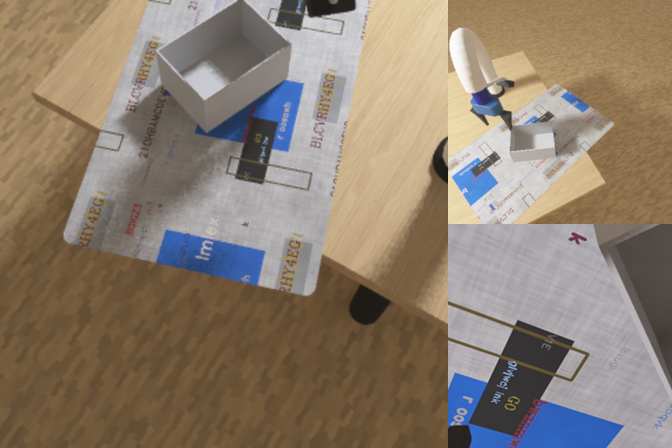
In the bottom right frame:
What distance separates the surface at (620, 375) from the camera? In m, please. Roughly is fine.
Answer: 0.33 m.
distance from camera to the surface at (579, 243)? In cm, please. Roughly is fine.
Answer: 27 cm.
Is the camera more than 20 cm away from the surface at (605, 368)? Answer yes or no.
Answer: Yes.
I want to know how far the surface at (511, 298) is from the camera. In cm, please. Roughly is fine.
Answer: 29 cm.
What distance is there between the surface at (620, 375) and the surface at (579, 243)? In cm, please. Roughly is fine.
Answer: 12 cm.
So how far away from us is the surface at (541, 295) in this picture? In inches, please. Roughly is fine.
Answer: 11 in.
